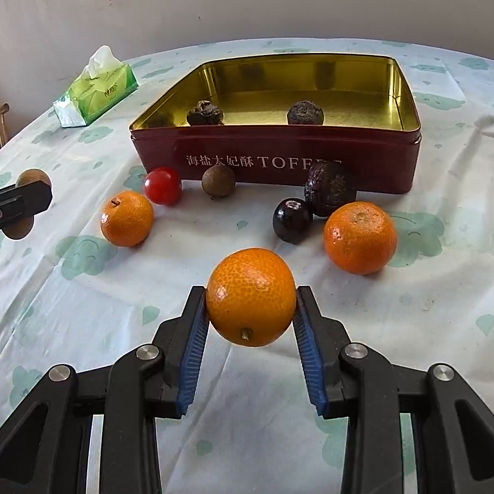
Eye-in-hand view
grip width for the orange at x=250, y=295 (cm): 3
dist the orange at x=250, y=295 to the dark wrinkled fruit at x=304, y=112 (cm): 21
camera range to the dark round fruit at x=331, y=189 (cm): 18
